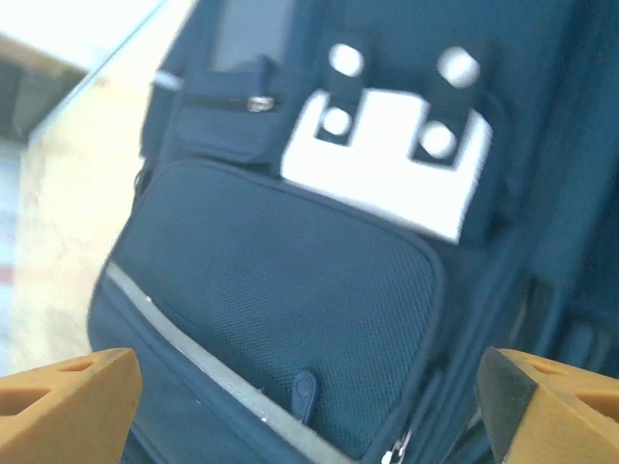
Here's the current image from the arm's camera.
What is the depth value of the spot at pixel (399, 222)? Around 201 millimeters
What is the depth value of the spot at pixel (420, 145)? Around 199 millimeters
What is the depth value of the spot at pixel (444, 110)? Around 193 millimeters
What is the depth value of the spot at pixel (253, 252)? Around 248 millimeters
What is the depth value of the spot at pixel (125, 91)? Around 532 millimeters
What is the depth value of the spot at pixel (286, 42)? Around 265 millimeters
